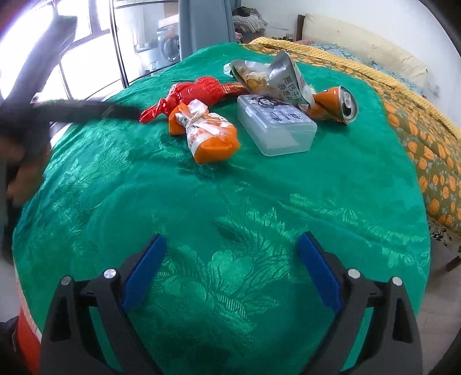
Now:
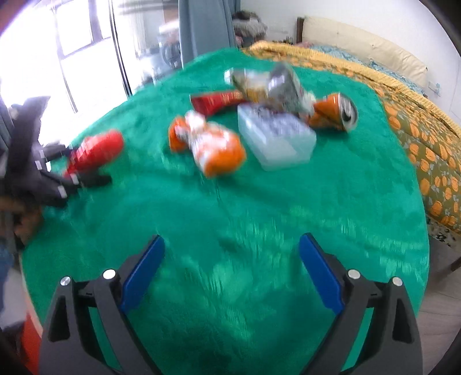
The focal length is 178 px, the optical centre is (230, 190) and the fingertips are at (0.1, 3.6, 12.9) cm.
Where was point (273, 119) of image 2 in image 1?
[273, 109]
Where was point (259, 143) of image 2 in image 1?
[259, 131]
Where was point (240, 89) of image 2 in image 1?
[240, 79]
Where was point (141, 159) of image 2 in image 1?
[139, 146]
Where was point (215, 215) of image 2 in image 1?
[213, 203]
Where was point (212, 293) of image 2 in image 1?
[210, 284]
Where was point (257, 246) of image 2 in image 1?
[257, 235]
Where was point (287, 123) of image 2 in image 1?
[287, 113]
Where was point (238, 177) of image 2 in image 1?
[237, 165]
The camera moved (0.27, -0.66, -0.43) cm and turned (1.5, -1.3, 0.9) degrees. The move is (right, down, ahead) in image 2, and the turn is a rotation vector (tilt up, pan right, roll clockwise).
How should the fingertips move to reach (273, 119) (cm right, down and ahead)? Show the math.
In image 1: (273, 109)
Lens distortion: small
Without the rotation = (273, 109) rotated by (-1.5, 1.3, -0.9) degrees = (276, 113)
Shift in y = 113 − 119 = -6 px, too small to triangulate
Estimated depth ≈ 17.5 cm
Right of the camera ≈ 4.5 cm
Down from the camera ≈ -7.5 cm
From the fingertips = (right, down, depth) − fingertips = (4.5, -7.5, 17.5) − (0.1, 3.6, 12.9) = (4.4, -11.1, 4.6) cm
Is that point where the fingertips would close? no
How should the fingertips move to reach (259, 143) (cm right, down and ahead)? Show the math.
In image 1: (259, 131)
Lens distortion: small
Without the rotation = (259, 131) rotated by (-1.5, 1.3, -0.9) degrees = (262, 135)
Shift in y = 135 − 143 = -8 px, too small to triangulate
Estimated depth ≈ 16.4 cm
Right of the camera ≈ 2.8 cm
Down from the camera ≈ -4.5 cm
From the fingertips = (right, down, depth) − fingertips = (2.8, -4.5, 16.4) − (0.1, 3.6, 12.9) = (2.7, -8.1, 3.5) cm
Is that point where the fingertips would close? no
